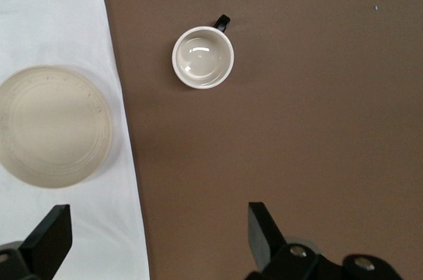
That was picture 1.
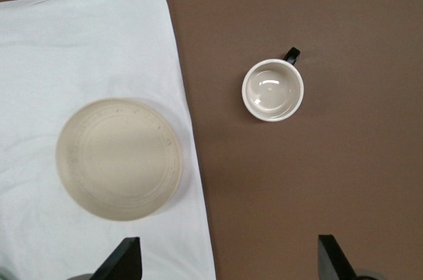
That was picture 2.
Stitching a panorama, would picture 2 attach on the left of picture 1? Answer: Yes
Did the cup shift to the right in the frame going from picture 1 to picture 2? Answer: Yes
